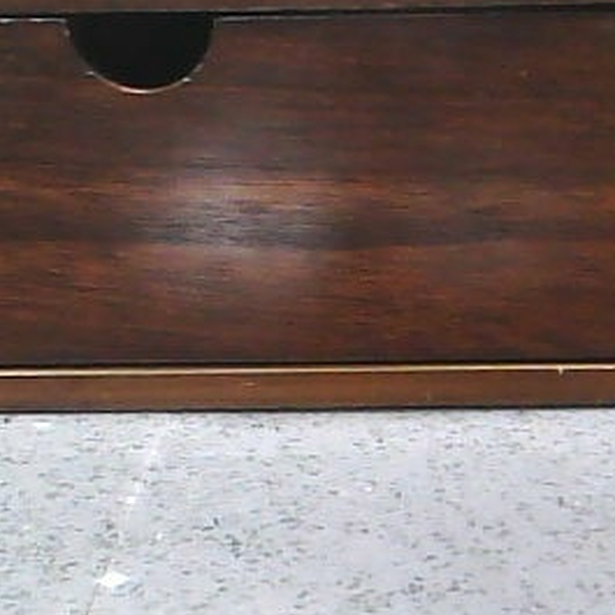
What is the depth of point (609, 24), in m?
0.307
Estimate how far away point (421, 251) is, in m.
0.331
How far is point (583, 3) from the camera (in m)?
0.304
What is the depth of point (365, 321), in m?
0.339
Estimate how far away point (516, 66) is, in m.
0.311
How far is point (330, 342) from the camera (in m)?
0.341
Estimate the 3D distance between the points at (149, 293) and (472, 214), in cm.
9.6
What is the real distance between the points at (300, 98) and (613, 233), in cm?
9.6
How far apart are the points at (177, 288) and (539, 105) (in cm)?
11.5
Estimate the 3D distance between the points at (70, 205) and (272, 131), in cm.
6.1
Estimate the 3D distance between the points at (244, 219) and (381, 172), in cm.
4.1
